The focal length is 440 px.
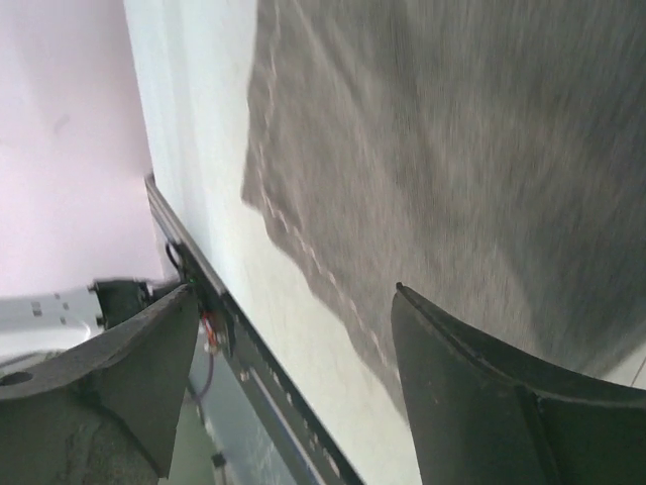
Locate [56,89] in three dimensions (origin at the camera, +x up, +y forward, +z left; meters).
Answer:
(0.235, 0.641, 0.411)

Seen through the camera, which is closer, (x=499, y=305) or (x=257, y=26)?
(x=499, y=305)

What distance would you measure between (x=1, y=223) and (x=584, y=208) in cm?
83.2

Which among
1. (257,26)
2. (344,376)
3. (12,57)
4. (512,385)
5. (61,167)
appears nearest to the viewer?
(512,385)

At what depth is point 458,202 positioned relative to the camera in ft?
0.555

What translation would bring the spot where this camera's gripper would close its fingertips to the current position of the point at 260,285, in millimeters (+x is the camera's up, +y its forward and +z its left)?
(-23, 256, 48)

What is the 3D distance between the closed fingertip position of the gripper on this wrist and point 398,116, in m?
0.089

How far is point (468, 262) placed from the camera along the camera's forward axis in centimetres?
17.4

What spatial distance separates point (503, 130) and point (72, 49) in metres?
0.696

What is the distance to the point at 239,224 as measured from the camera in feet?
1.333

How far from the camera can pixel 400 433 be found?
26.3 cm

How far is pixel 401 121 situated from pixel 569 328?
10.0 cm

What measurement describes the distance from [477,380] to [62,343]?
50.8cm

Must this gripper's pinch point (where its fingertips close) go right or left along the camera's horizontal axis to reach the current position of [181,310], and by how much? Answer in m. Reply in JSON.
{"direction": "left", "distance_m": 0.031}

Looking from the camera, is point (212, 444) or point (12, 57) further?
point (212, 444)

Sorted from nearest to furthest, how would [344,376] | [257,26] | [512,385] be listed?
[512,385] < [257,26] < [344,376]

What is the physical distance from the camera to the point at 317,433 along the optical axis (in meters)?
0.385

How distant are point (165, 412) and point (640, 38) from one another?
150 millimetres

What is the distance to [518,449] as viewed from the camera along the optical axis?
0.217 ft

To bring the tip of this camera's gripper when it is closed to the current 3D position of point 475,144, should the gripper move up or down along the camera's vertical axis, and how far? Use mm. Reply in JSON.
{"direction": "up", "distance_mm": 51}

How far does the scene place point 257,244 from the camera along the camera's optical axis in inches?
15.00

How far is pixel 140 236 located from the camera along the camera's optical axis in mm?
849

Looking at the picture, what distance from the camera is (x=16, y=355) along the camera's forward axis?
0.441 metres

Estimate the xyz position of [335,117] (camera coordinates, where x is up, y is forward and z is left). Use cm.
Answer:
(6.5, 22.6, -0.6)

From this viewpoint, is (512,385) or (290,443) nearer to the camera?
(512,385)

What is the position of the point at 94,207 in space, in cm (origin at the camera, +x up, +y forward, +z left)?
(6.4, 76.7, 41.7)

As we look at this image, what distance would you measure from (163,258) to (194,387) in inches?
12.89
